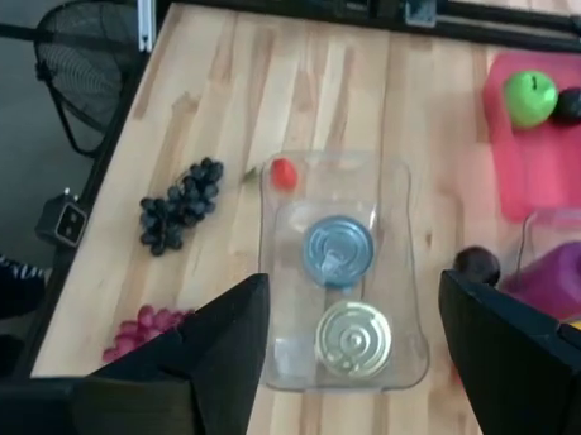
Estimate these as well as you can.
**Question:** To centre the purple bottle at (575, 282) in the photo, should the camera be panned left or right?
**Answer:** right

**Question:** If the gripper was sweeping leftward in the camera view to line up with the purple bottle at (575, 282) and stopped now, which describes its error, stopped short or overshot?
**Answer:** overshot

